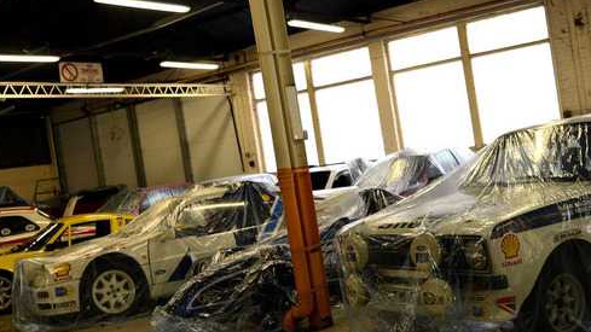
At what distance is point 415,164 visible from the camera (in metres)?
11.1

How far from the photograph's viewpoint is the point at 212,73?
64.7ft

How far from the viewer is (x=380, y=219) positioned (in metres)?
4.95

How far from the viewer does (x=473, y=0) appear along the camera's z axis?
568 inches

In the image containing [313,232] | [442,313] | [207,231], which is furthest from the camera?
[207,231]

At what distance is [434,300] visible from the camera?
14.0 ft

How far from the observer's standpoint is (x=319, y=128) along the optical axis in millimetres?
17761

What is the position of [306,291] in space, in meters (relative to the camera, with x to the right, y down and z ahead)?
(0.10, 1.13, 5.99)

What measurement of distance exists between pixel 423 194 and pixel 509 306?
1.50 metres

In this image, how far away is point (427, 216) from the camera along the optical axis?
15.1ft

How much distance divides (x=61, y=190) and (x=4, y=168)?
7.00 feet

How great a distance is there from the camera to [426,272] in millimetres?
4334

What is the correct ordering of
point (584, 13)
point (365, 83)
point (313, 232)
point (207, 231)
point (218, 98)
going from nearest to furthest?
point (313, 232) < point (207, 231) < point (584, 13) < point (365, 83) < point (218, 98)

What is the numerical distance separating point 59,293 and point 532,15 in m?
11.0

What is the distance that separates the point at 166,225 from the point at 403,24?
961 centimetres

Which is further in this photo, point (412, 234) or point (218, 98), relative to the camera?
point (218, 98)

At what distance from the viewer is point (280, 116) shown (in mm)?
6228

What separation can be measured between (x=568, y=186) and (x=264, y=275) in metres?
2.97

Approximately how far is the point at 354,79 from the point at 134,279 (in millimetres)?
10355

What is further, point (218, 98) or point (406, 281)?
point (218, 98)

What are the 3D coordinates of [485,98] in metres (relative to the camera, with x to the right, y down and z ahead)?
(4.24, -1.51, 14.87)

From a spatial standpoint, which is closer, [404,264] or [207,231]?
[404,264]

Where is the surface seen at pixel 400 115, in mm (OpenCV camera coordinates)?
(2562, -1233, 16268)
